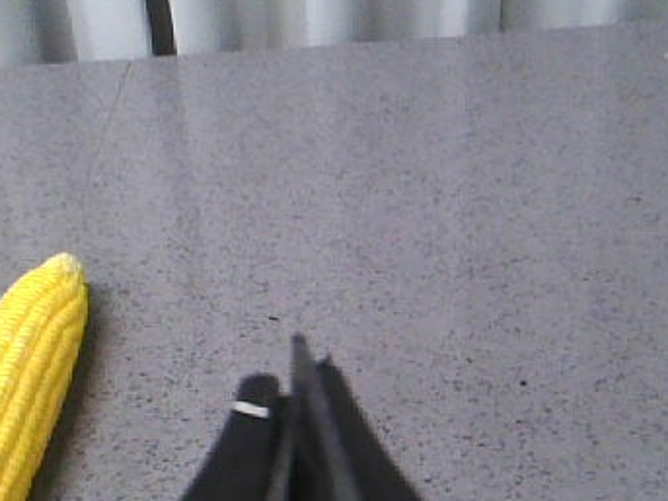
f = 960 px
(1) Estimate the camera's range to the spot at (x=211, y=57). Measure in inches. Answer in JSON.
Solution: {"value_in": 30.6}
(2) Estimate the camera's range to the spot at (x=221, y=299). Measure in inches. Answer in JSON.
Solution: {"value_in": 20.0}
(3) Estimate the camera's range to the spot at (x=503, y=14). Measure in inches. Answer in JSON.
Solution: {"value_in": 31.9}
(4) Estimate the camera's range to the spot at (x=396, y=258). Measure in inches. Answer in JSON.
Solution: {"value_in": 20.9}
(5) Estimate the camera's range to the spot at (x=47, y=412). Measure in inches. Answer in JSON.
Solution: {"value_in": 15.9}
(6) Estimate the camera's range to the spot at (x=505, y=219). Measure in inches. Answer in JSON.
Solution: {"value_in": 22.0}
